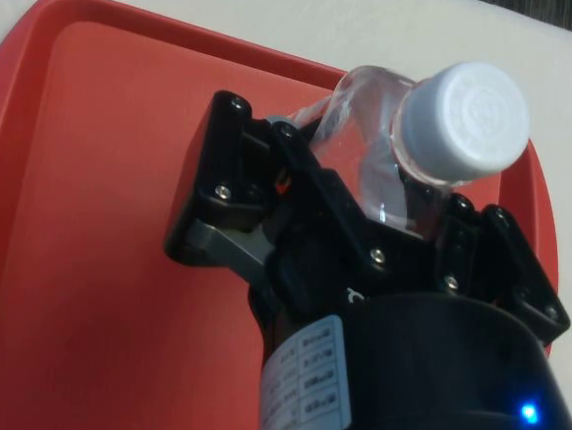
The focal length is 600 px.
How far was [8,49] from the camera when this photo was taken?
0.325 metres

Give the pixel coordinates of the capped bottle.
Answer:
(463, 121)

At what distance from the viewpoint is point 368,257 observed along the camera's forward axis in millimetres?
138

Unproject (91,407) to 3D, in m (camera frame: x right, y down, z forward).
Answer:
(-0.109, 0.109, 0.337)

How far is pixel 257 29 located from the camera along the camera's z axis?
1.302 feet

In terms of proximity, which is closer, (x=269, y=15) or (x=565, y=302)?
(x=269, y=15)

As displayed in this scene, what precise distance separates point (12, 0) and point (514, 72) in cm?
35.6

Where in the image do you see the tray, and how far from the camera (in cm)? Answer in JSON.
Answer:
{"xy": [80, 219], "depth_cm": 34.6}

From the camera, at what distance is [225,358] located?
36.6cm

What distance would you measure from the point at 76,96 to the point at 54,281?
0.108 m

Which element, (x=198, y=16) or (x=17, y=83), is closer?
(x=17, y=83)

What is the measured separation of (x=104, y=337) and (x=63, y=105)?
0.137m

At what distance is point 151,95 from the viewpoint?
368 mm

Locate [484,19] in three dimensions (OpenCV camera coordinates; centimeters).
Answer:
(15.1, -14.9, 46.3)

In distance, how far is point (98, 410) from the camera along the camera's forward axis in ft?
1.110

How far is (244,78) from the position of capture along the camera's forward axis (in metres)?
0.390

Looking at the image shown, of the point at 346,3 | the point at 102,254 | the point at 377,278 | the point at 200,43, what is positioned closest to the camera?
the point at 377,278

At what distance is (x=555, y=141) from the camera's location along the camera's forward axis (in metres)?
0.475

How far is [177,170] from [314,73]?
0.114m
